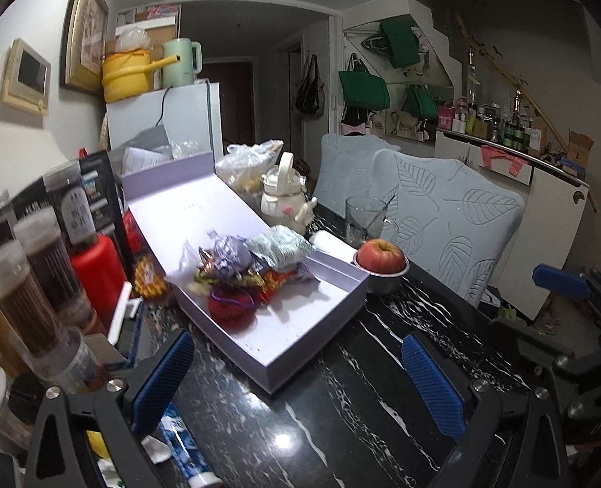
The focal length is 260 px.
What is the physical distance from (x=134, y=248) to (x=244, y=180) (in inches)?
11.69

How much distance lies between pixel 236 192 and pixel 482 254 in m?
0.592

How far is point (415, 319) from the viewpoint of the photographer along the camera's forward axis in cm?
36.3

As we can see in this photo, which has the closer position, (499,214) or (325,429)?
(325,429)

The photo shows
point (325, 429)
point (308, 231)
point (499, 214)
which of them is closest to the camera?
point (325, 429)

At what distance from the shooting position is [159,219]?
16.72 inches

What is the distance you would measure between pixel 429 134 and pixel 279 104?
2000mm

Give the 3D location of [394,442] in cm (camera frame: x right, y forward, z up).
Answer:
(10.4, 19.8, -21.1)

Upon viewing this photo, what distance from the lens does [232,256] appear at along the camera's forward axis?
0.347 meters

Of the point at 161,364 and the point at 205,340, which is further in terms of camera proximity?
the point at 205,340

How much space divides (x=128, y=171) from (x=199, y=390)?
56.4cm

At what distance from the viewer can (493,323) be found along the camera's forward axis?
96mm

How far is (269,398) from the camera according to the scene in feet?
0.839

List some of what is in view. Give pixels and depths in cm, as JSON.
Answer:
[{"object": "blue-and-white tube", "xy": [189, 453], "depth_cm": 16.4}, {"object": "red canister", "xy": [98, 271], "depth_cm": 25.7}]

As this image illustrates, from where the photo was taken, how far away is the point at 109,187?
0.349m

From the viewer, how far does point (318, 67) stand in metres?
1.953

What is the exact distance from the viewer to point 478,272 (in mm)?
471

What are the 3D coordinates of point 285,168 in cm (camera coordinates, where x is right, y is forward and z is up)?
(-2.9, 47.6, 14.5)
